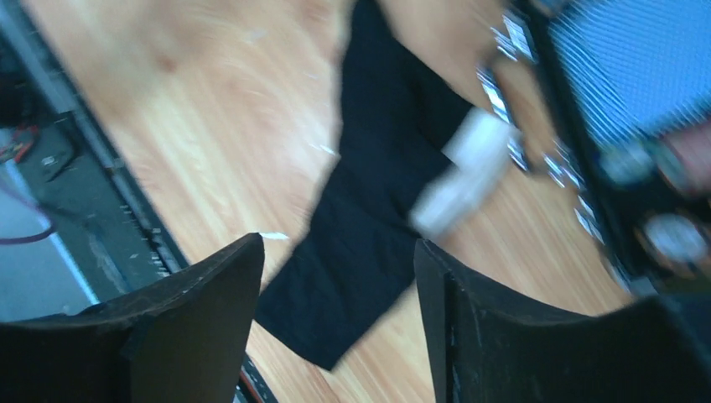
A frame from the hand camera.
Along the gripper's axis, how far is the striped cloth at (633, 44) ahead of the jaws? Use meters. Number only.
0.150
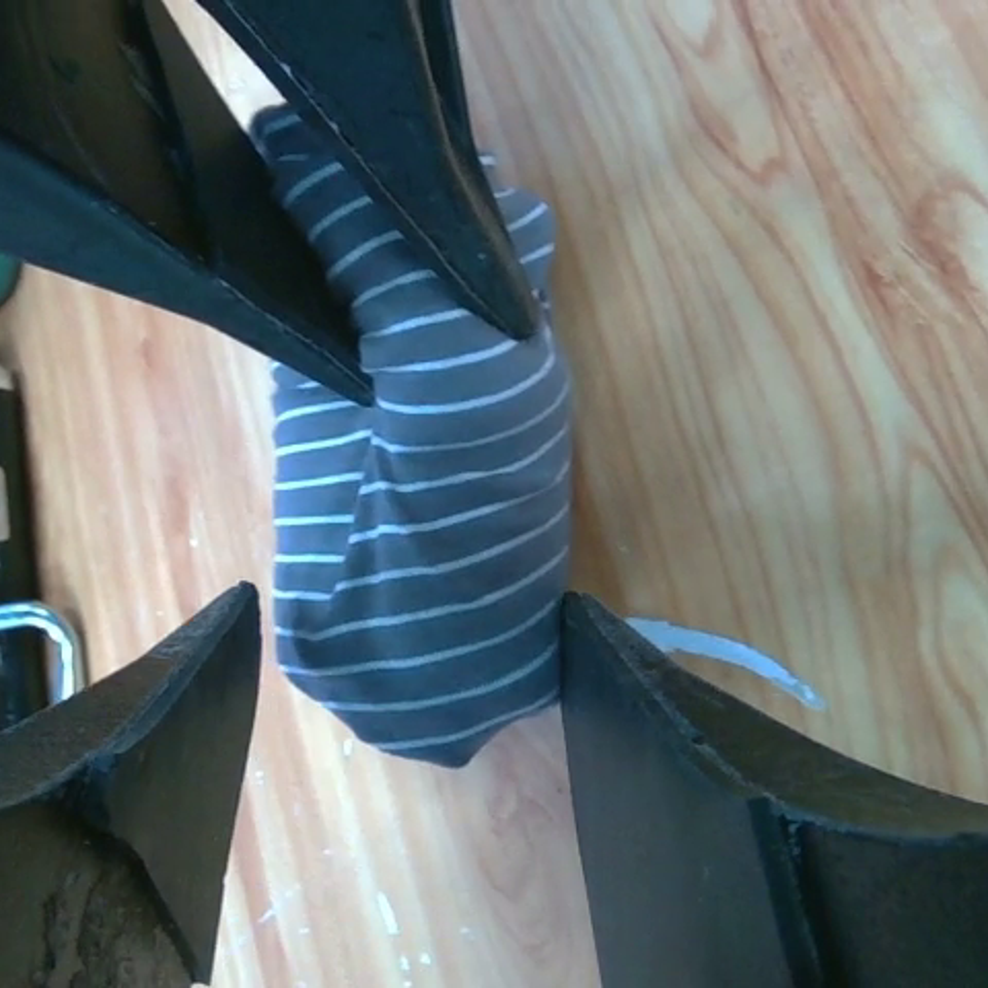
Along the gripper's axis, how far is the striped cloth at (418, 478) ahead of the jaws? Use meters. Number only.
0.007
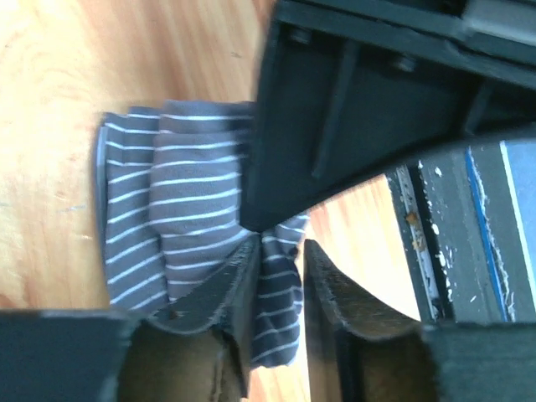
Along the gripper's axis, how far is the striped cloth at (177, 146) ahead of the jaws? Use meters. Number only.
0.018
